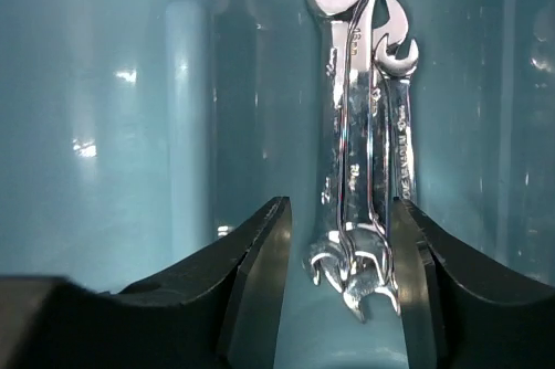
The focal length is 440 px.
Q1. Find the left/right offset of the silver wrench at x=336, y=9 relative to the tips of the gripper. No need to be exact. Reply in plain English.
A1. Roughly 2 millimetres to the left.

Q2. Teleop check — nudging the hand 39 millimetres forward, would it still be short of the silver wrench at x=336, y=9? Answer yes or no.
A2. yes

